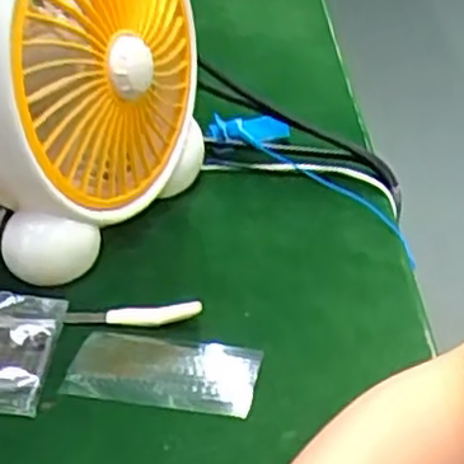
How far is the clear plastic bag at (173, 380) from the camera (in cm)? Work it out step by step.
Opposite edges: (72, 359), (255, 384)
True span ≈ 11.2 cm
Apparent span = √((255 - 72)² + (384 - 359)²) = 185 px
Focal length ≈ 820 px
Distance from the camera = focal length × true span / apparent span = 820 × 11.2 / 185 = 49.6 cm
